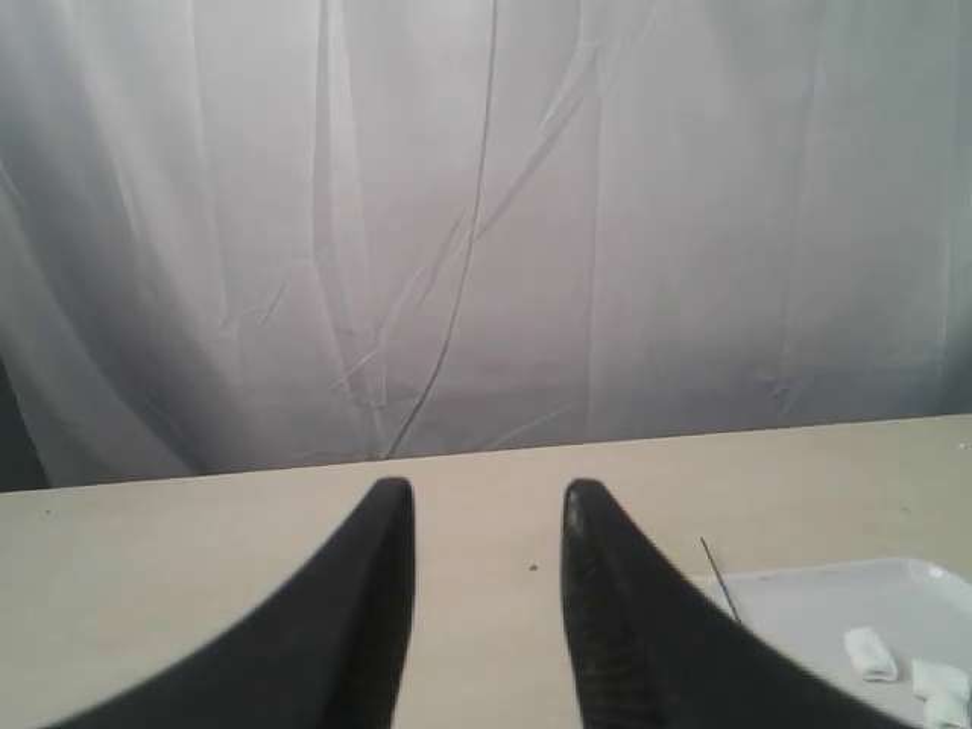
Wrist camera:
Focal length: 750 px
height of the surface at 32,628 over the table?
Relative to the table, the height of the surface at 32,628 is 0.000 metres.

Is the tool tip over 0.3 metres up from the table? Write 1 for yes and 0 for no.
0

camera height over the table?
The lens's height over the table is 0.305 metres.

